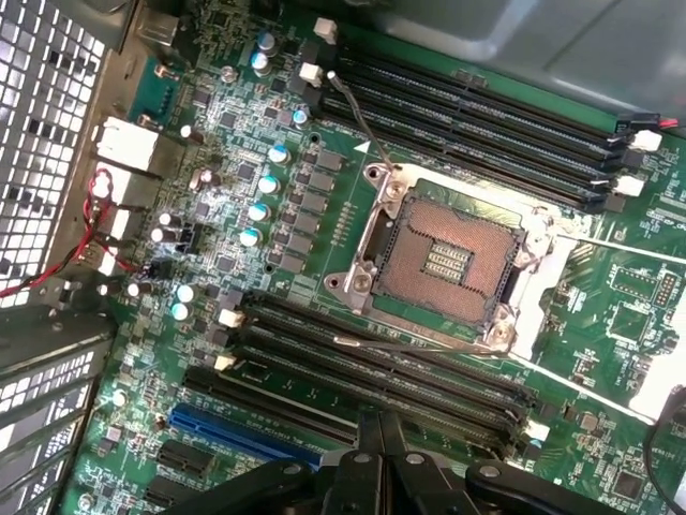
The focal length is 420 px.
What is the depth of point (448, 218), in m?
0.201
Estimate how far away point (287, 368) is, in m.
0.205
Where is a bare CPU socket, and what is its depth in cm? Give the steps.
Pixel: (446, 258)
Edge pixels: (365, 229), (545, 292)
Apparent size = √((545 - 365)² + (292 - 229)²) = 191 px
Physical size ≈ 8.7 cm
Depth = focal length · physical size / apparent size = 420 · 8.7 / 191 = 19.1 cm
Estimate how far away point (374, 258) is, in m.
0.205
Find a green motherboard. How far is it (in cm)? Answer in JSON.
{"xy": [247, 182], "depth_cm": 20.6}
